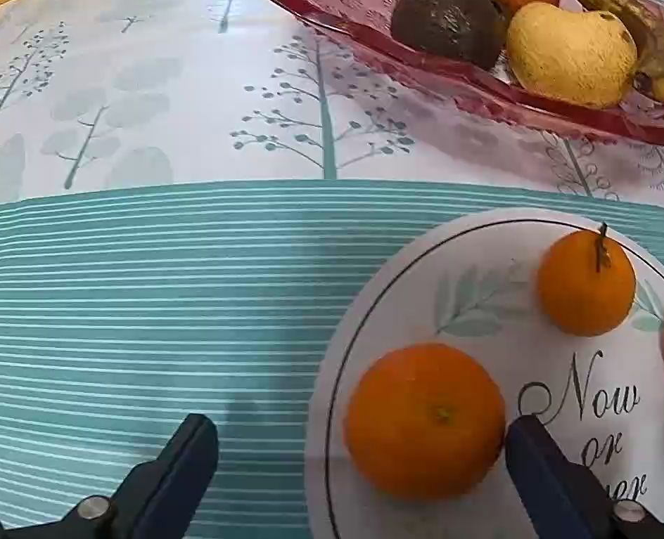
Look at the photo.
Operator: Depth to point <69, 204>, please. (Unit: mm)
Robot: About 176 mm from the camera.
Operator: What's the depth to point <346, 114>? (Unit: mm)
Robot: 204 mm.
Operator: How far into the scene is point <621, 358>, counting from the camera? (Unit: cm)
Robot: About 14.6 cm.
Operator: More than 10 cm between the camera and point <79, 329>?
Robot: yes
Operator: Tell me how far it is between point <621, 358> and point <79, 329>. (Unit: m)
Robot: It's about 0.217 m.
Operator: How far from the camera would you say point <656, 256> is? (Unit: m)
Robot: The depth is 0.172 m.
